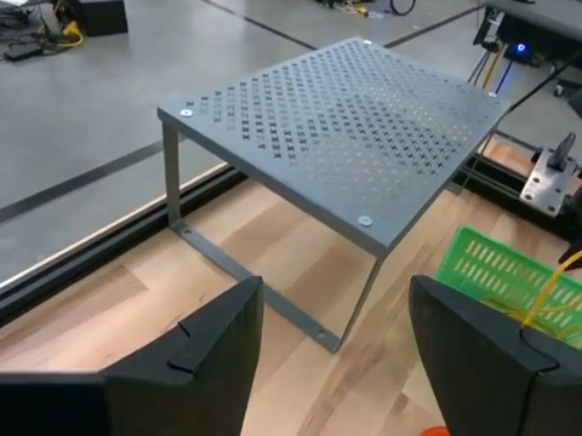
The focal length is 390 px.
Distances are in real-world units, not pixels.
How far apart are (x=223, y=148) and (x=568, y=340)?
1.155ft

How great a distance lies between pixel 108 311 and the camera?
12.85 inches

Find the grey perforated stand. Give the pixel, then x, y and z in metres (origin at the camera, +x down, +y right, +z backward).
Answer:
(361,121), at (-0.085, 0.063, -0.345)

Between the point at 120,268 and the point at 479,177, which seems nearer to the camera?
the point at 120,268

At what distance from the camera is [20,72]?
87.80 inches

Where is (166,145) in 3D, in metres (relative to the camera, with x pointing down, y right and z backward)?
(-0.062, -0.106, -0.341)

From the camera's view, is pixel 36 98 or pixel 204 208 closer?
pixel 204 208

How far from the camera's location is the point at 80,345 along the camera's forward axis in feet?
0.993

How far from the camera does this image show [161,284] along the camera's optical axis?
353 millimetres

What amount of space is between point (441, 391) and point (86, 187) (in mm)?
1805

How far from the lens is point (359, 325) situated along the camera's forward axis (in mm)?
349

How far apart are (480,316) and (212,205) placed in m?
0.381

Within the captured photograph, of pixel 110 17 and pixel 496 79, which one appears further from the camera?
pixel 110 17

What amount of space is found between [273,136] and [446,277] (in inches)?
8.43

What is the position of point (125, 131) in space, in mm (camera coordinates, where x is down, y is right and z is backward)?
(-427, -814, -1961)

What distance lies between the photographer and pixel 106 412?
0.036 m

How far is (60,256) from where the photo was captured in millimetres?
338

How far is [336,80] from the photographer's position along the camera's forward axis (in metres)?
0.398
